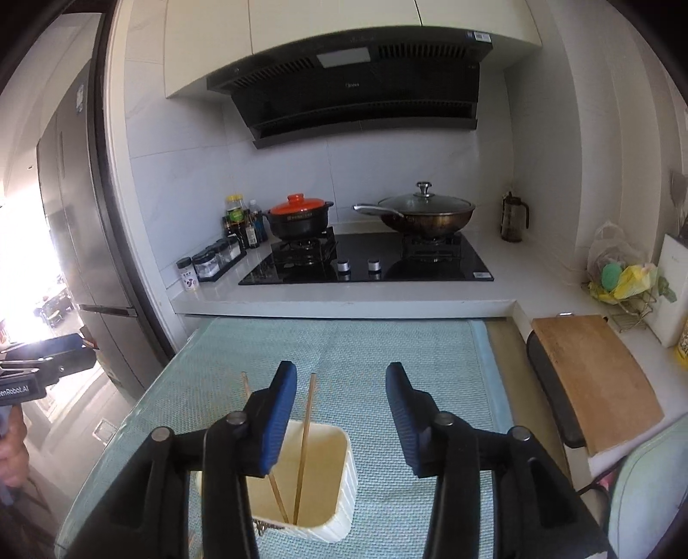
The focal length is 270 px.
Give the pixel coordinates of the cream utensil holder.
column 327, row 482
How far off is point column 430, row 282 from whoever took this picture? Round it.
0.65 m
